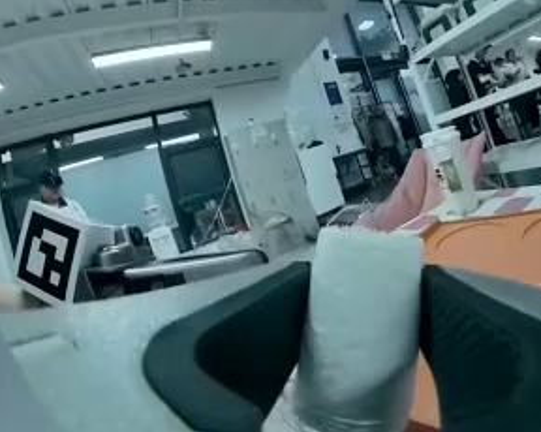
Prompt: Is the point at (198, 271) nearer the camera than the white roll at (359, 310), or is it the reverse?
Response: The white roll at (359, 310) is closer.

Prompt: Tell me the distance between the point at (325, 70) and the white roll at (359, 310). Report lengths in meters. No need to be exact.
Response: roughly 5.5 m

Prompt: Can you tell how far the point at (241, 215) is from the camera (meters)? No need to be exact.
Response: It's about 4.8 m away.

